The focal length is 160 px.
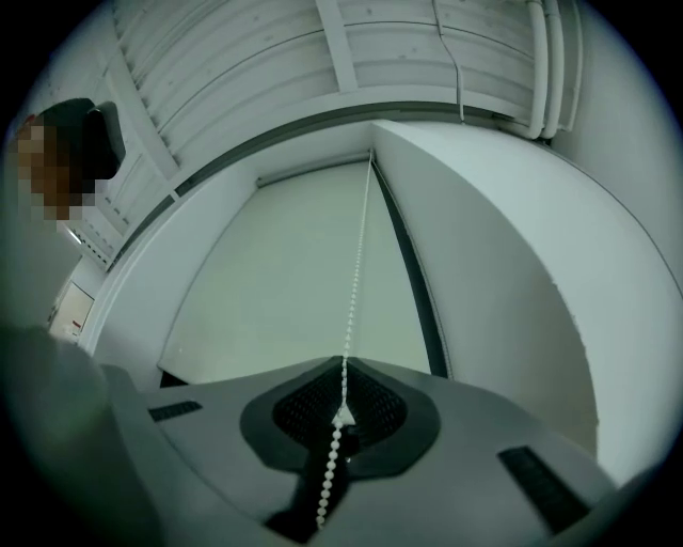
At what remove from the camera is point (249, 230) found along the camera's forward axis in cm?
58.7

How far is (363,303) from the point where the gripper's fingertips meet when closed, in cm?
20.9

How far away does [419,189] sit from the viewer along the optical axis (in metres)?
0.273

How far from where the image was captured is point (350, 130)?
72.0 cm

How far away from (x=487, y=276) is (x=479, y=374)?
0.114m

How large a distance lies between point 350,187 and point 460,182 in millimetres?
549

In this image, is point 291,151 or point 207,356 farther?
point 291,151

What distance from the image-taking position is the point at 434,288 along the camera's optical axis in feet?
0.884

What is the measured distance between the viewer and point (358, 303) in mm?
313

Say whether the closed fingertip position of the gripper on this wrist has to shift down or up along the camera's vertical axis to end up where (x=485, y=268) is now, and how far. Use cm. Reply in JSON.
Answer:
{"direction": "up", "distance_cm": 5.9}

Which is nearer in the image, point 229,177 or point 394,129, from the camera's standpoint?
point 394,129

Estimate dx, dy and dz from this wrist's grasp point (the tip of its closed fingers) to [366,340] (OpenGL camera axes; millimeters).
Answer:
(47, -62, -162)

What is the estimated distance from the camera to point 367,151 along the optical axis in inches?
30.90

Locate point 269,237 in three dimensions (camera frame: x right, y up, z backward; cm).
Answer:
(-25.3, 12.5, -51.5)

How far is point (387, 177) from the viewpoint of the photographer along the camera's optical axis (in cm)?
56.4

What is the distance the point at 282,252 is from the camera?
17.76 inches

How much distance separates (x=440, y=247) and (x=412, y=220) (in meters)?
0.152

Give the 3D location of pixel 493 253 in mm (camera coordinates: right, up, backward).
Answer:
(136, 19, -114)

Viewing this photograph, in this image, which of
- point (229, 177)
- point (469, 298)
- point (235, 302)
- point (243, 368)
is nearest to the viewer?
point (469, 298)

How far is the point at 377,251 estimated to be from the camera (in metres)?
0.383

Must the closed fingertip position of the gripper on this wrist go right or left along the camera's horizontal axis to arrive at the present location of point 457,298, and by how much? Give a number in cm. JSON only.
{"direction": "right", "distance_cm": 16.3}

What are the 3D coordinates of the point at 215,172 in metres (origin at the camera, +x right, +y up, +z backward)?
(-1.053, 0.833, -0.982)

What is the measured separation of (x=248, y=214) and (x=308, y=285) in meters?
0.599

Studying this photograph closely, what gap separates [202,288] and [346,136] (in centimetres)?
100.5

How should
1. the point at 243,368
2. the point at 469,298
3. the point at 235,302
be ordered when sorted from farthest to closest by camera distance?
the point at 235,302 > the point at 243,368 > the point at 469,298

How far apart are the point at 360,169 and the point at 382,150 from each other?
207 mm
